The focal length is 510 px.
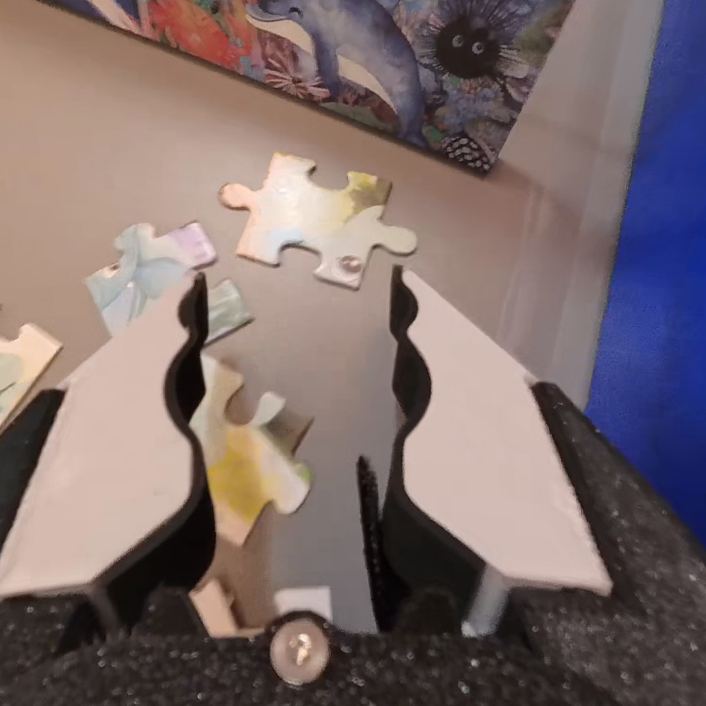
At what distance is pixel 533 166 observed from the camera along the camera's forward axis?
19.6 cm

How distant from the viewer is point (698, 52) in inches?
6.35

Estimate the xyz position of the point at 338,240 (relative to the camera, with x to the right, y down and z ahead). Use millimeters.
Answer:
(-7, -42, 185)

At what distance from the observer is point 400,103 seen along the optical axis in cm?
18.2

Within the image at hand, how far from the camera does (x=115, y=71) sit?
20.0 centimetres

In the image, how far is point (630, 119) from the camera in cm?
20.2

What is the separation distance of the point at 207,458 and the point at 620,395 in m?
0.125

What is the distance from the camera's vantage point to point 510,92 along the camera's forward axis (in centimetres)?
16.5

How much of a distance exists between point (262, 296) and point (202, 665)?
5.56 inches

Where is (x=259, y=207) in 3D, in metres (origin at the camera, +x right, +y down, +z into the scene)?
(-0.037, -0.056, 0.187)

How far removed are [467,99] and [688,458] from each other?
0.128 metres

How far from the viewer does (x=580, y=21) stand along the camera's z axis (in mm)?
212

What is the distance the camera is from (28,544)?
6.3cm

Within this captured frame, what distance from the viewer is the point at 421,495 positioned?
2.93 inches

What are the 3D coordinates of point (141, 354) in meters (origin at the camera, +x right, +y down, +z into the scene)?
(-0.042, 0.000, 0.096)
